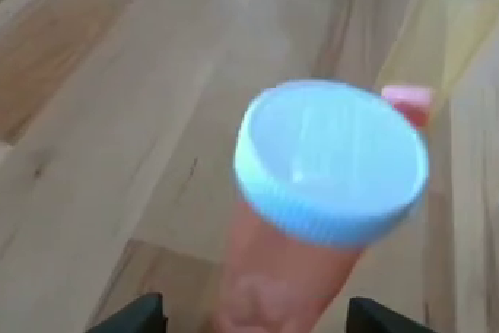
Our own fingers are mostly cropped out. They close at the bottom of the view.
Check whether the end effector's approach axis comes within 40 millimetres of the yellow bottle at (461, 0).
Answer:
no
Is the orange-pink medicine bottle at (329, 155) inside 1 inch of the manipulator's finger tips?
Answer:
no
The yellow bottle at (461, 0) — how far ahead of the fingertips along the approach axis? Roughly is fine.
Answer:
About 3 centimetres.
